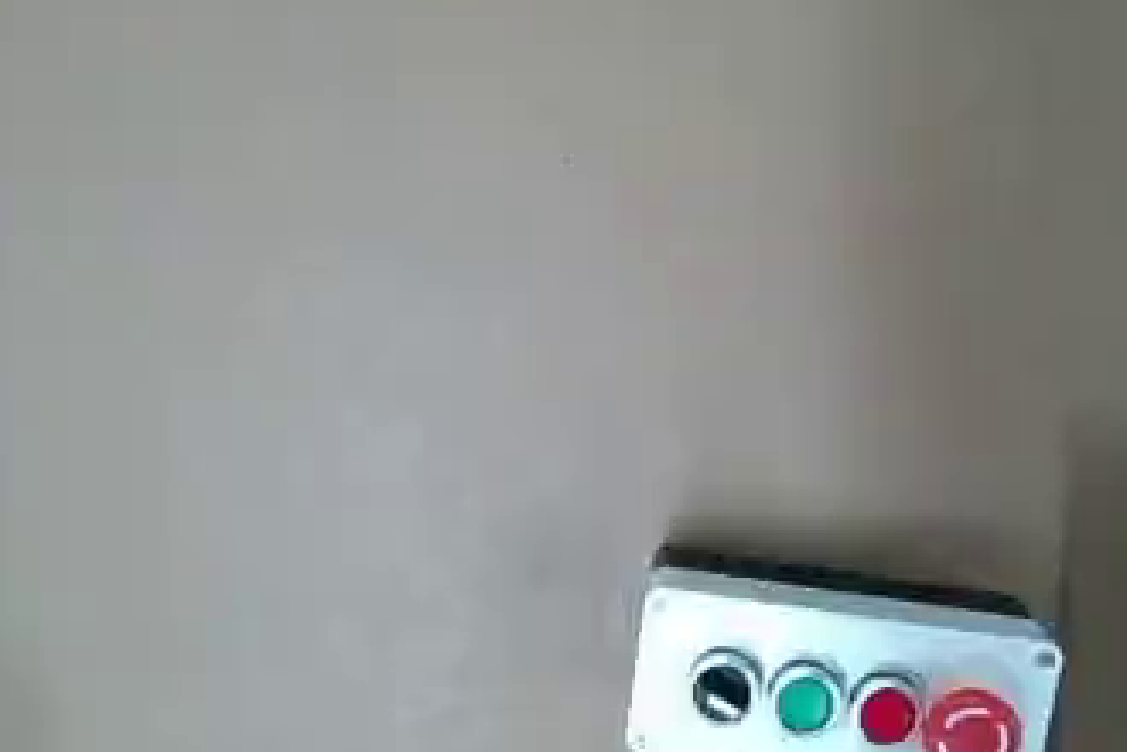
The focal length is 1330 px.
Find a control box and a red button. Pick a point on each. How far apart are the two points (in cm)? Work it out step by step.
Control box: at (780, 668), depth ~ 53.1 cm
Red button: at (971, 743), depth ~ 51.9 cm
Offset across the image ~ 7.9 cm
Depth offset = 53.1 - 51.9 = 1.2 cm
Total distance = sqrt(offset across the image**2 + depth offset**2) = sqrt(7.9**2 + 1.2**2) = 8.0 cm
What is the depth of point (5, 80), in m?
0.547
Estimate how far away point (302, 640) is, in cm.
59.7
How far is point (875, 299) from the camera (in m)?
0.571
